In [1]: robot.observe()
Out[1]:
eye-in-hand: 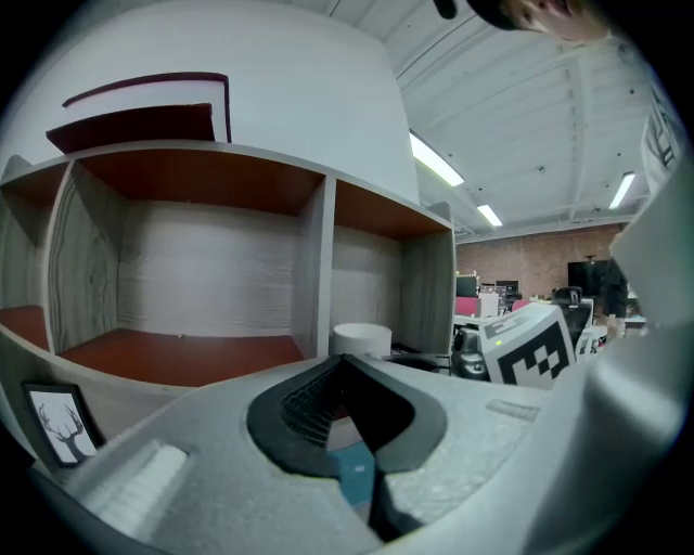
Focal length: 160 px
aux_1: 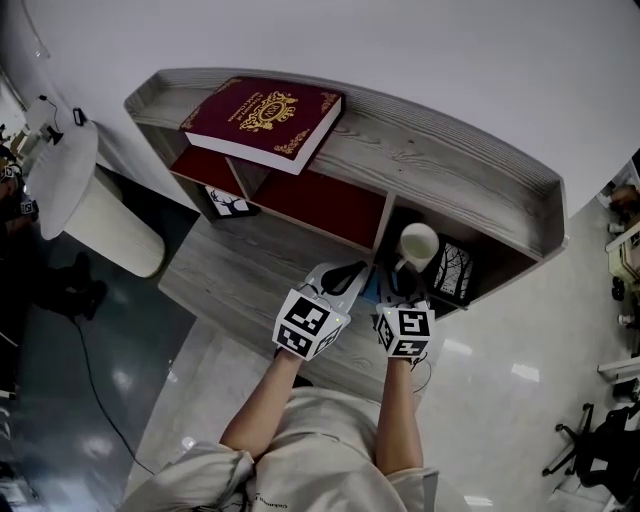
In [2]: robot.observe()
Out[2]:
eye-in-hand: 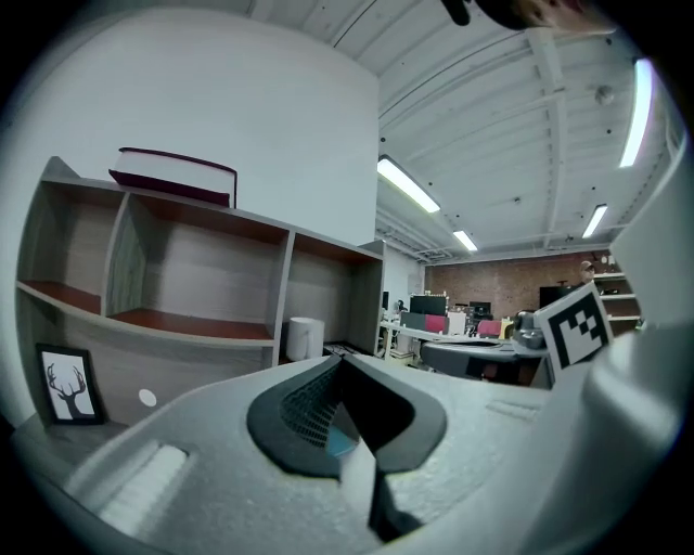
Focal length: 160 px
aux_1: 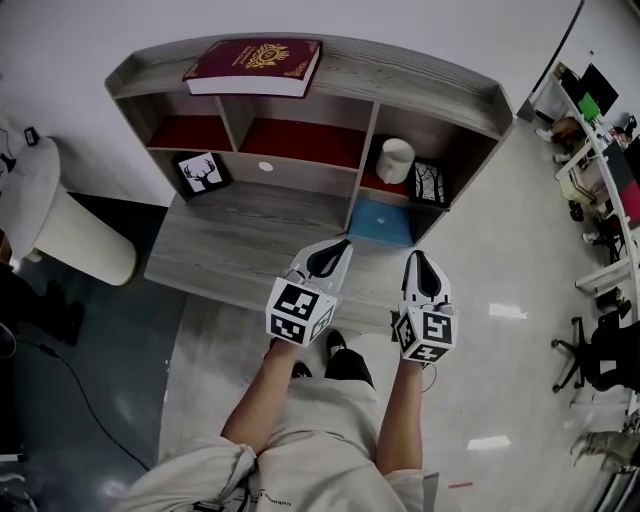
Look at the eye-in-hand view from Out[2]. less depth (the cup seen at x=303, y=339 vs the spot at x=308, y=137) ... cup seen at x=303, y=339
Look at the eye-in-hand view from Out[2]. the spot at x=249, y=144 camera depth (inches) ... 13.7
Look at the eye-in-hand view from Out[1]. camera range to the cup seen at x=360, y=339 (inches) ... 7.6
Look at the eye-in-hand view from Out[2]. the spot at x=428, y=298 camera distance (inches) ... 92.4
